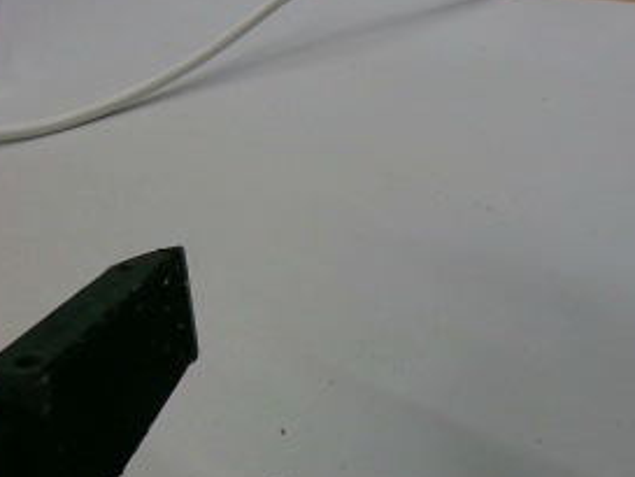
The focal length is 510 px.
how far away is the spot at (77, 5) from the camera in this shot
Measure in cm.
42.9
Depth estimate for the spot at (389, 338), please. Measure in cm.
16.4
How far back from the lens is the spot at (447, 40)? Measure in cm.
31.6
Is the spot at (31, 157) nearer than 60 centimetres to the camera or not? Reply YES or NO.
YES.
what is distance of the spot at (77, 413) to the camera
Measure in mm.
66
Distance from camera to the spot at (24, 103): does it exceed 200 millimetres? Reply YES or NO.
YES.
